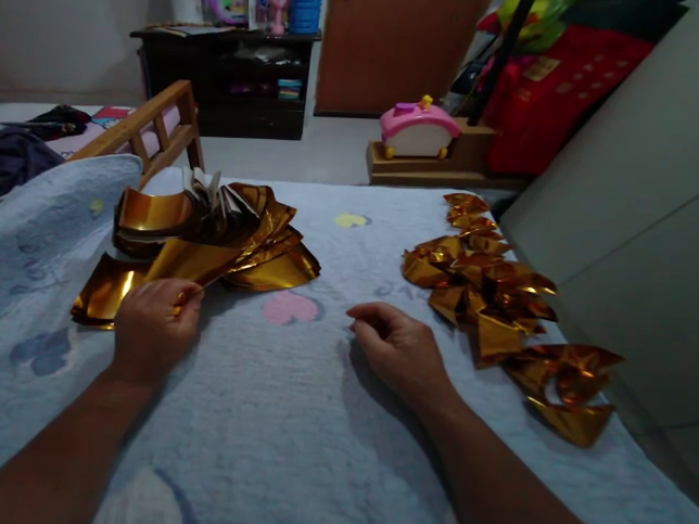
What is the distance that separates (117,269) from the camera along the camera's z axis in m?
0.381

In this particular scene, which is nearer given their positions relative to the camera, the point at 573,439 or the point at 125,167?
the point at 573,439

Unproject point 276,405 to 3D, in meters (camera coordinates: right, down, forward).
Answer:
(-0.075, 0.183, 0.358)

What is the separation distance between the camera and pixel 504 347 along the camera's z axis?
1.427 feet

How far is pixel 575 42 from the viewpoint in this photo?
0.898m

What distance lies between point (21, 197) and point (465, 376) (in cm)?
64.0

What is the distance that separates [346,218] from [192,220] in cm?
25.9

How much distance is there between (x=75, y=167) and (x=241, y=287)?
0.398m

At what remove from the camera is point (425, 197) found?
26.08 inches

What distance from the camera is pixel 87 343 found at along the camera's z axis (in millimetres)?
351

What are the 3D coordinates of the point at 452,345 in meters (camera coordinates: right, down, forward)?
(0.110, 0.123, 0.458)

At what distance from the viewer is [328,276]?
1.615ft

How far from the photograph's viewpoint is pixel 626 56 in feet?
2.930

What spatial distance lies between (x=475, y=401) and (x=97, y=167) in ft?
2.274

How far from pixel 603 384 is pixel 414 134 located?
991 millimetres

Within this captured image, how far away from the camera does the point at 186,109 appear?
37.27 inches

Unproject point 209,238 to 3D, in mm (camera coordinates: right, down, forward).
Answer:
(-198, -41, 451)

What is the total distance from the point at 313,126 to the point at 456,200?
2.035 m

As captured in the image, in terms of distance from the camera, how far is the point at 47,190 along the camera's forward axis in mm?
405
